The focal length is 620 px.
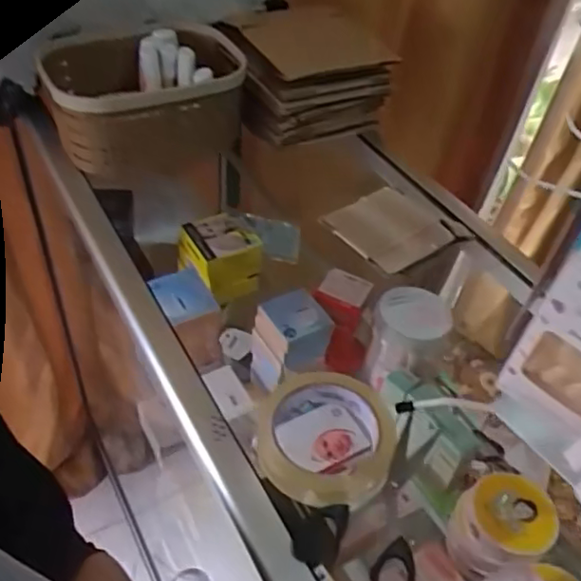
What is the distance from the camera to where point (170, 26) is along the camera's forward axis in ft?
2.456

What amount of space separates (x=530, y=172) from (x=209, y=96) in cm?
107.1

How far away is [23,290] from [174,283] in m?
0.577

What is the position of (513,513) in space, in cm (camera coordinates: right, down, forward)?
(21.0, 21.0, 58.9)

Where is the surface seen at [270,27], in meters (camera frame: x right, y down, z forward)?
(-0.026, -0.334, 0.791)

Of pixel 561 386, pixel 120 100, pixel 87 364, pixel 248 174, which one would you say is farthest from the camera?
pixel 87 364

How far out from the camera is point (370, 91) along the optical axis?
2.407 feet

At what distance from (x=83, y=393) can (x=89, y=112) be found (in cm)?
93.6

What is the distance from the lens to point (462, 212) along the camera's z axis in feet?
2.170

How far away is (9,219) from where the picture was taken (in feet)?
3.568

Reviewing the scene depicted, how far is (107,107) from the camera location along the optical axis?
0.622 meters

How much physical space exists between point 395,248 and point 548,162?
1018 mm

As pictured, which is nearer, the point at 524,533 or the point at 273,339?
the point at 524,533

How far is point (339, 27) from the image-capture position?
795 millimetres

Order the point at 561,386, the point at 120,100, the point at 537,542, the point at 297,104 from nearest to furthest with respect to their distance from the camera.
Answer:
the point at 561,386 → the point at 537,542 → the point at 120,100 → the point at 297,104

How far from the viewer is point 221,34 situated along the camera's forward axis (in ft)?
2.343

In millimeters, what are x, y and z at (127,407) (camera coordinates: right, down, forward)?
(-374, 269, 1431)

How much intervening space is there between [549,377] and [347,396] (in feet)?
0.513

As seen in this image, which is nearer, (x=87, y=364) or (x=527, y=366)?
(x=527, y=366)

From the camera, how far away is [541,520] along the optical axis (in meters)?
0.581

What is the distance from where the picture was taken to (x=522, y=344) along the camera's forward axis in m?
0.376

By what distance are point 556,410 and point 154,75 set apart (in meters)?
0.552

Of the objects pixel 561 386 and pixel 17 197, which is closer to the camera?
pixel 561 386
